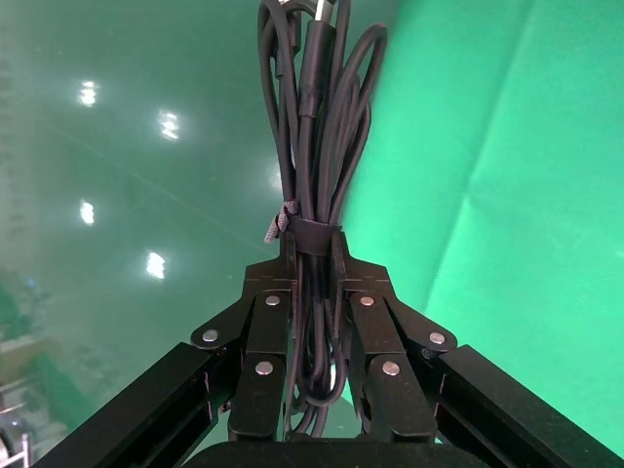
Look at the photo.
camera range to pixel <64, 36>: 70 centimetres.
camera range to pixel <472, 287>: 41 centimetres.
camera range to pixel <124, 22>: 60 centimetres.
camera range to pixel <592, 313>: 36 centimetres.
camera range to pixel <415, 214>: 42 centimetres.
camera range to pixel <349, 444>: 7 centimetres.
